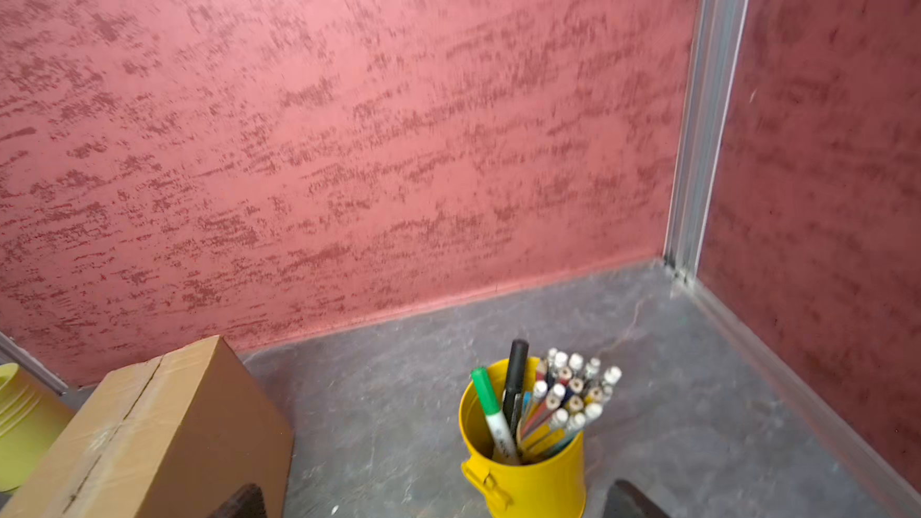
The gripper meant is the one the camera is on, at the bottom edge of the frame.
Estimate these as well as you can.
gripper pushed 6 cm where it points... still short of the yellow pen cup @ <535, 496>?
yep
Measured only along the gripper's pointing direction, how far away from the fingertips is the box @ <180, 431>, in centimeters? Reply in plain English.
Counting only the direction the gripper points, the box @ <180, 431> is ahead of the jaw tips by 14.8 cm.
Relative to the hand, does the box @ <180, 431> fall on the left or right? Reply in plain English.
Horizontally, the box @ <180, 431> is offset from the gripper to the left.
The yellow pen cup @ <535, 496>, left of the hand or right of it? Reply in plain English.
The yellow pen cup @ <535, 496> is positioned to the gripper's right.
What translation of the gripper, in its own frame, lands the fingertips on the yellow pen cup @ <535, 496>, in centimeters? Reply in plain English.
In the gripper's own frame, the offset from the fingertips to the yellow pen cup @ <535, 496> is 7.8 cm to the right, 14.2 cm down and 10.5 cm forward.
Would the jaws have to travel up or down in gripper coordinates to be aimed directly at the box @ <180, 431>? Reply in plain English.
In the tool frame, pointing straight at the box @ <180, 431> requires the gripper to move down.
